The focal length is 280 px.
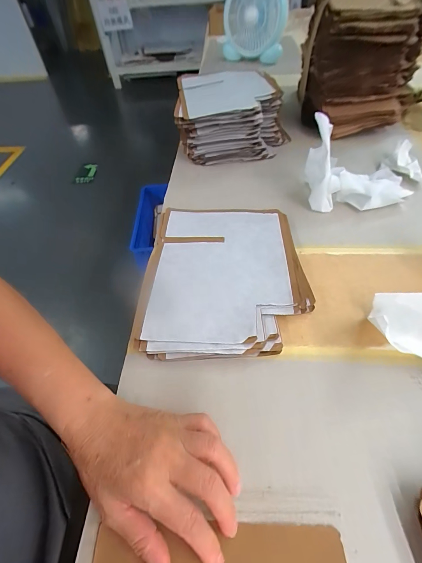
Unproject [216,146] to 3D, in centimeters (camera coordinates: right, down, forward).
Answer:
(1.1, -27.2, 57.2)

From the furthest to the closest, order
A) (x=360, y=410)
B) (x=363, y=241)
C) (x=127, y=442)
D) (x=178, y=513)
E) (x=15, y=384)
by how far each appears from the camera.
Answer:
(x=363, y=241)
(x=360, y=410)
(x=15, y=384)
(x=127, y=442)
(x=178, y=513)

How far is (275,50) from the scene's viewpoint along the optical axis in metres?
0.920

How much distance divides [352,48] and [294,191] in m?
0.274

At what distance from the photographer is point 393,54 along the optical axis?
53.4 cm

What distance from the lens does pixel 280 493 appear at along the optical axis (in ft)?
0.803

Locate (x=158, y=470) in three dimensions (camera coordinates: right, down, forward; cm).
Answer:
(-3.9, 14.2, 21.2)

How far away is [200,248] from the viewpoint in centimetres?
42.2

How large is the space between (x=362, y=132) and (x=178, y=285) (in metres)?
0.562

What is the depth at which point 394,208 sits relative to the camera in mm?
475

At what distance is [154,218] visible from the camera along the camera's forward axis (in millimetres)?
1449

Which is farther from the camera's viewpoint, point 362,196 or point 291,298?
point 362,196

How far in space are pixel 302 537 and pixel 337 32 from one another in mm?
726

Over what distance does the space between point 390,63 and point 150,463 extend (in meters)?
0.762

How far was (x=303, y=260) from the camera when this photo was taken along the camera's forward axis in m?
0.422

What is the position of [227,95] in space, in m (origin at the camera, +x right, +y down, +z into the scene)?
(0.039, -0.453, 0.687)

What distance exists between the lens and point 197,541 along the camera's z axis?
0.666ft

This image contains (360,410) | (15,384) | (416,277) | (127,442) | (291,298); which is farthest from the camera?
(416,277)

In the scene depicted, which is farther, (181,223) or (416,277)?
(181,223)

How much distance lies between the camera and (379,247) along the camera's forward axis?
429 millimetres

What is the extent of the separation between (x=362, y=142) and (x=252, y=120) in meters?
0.271

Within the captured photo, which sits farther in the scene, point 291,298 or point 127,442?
point 291,298

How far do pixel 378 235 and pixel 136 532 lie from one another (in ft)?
1.542
